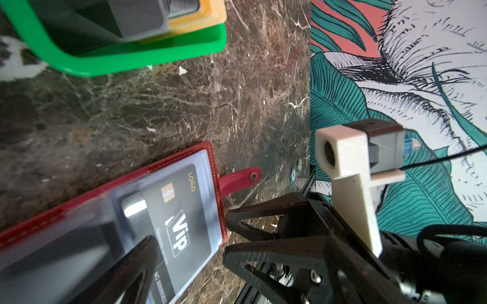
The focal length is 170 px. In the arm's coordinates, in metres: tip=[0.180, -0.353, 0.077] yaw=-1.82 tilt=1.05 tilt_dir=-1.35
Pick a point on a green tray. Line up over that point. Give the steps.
Green tray: at (119, 57)
Going straight down, the gripper lands at: (173, 219)
Error right in the picture ~ -0.044 m
Error up in the picture ~ 0.085 m
Picture right, in the arm's axes = (cos(yaw), sin(yaw)) = (cos(-1.82), sin(-1.82)) = (-0.247, -0.969)
Picture up, in the arm's axes = (-sin(yaw), cos(yaw)) = (0.969, -0.247)
Move = error right * picture right + error up * picture up = -0.044 * (-0.247, -0.969) + 0.085 * (0.969, -0.247) = (0.093, 0.022) m
Goal = tip + move = (0.180, -0.353) + (0.093, 0.022) = (0.273, -0.331) m
Length of the move = sqrt(0.093**2 + 0.022**2) = 0.096 m
Lined up before moving (within 0.02 m)? 0.096 >= 0.02, so no
